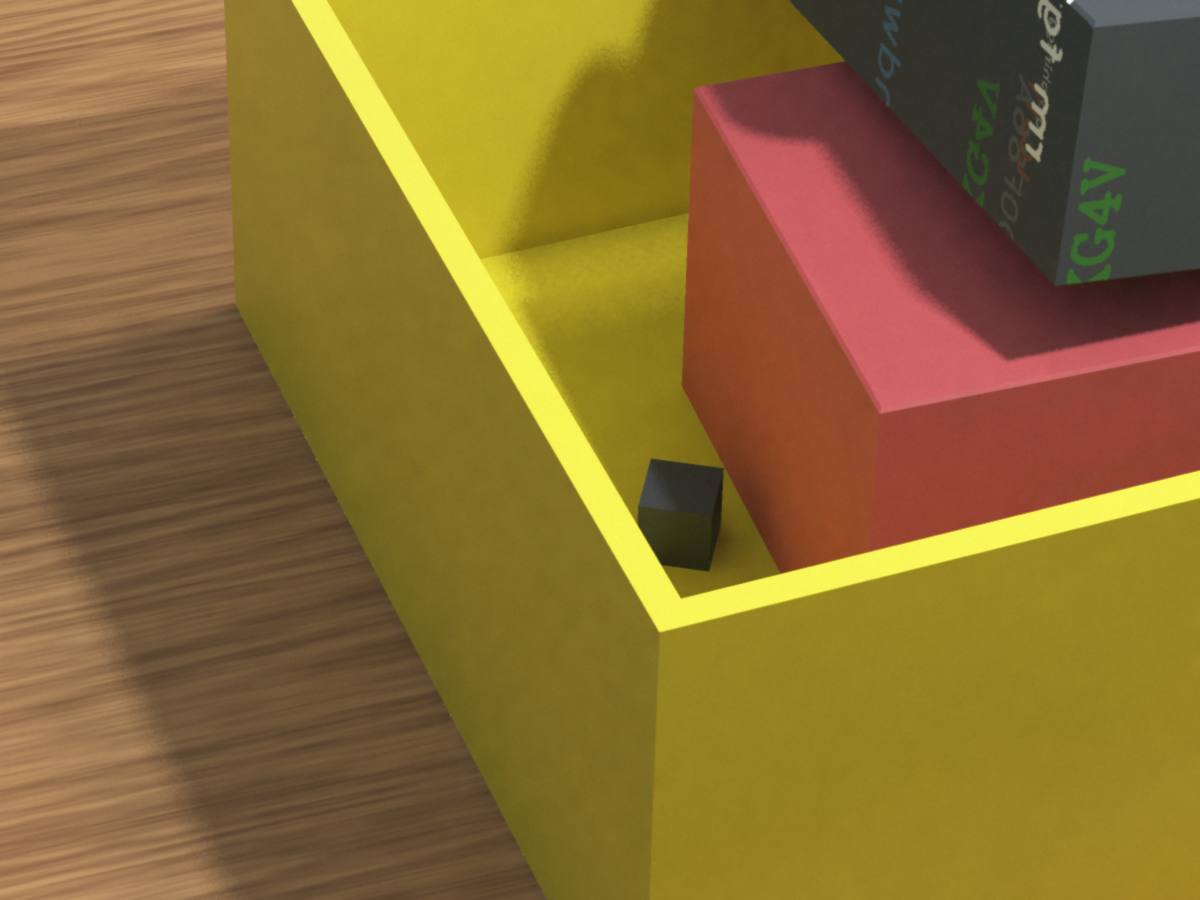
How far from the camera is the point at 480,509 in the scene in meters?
0.955

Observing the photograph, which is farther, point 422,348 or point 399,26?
point 399,26

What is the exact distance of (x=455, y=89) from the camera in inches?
43.11

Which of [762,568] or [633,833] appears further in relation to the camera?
[762,568]

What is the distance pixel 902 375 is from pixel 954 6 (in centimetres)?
7.8

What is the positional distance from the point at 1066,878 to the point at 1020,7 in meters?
0.174

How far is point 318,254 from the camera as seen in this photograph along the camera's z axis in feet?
3.392

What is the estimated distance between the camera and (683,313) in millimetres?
1116

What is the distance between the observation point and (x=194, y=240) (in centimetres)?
113.9

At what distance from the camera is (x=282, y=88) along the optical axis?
40.60 inches

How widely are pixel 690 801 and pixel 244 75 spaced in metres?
0.246

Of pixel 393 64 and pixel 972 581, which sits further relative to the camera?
pixel 393 64

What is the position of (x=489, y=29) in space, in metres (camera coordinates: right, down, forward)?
(-0.025, -0.096, 1.088)

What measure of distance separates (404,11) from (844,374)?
16.2 centimetres

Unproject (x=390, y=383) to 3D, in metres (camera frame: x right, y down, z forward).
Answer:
(-0.044, -0.014, 1.000)

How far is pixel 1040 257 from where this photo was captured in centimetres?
95.6

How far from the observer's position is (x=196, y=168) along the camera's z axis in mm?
1161

